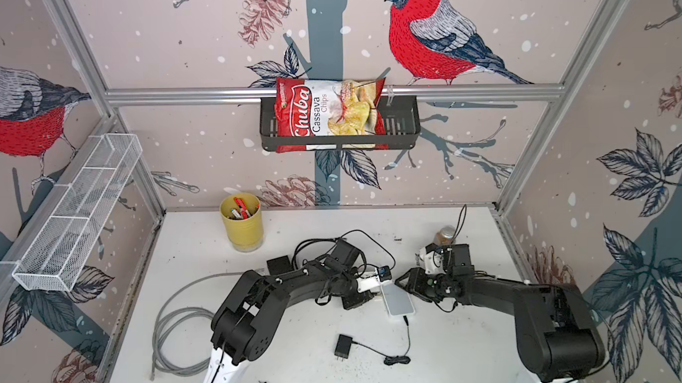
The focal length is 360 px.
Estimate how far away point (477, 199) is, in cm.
125.2
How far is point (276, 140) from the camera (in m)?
0.931
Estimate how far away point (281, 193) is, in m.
1.241
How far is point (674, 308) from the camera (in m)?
0.677
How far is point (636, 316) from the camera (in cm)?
75.6
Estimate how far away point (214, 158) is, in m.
1.130
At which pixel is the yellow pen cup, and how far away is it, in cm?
(241, 213), 105.9 cm
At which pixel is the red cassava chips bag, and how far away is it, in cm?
(303, 107), 88.8 cm
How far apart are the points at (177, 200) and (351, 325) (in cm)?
73.8
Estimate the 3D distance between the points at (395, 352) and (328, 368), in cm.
17.5
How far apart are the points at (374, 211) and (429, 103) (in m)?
0.392
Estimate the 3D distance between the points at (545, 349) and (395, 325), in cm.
46.9
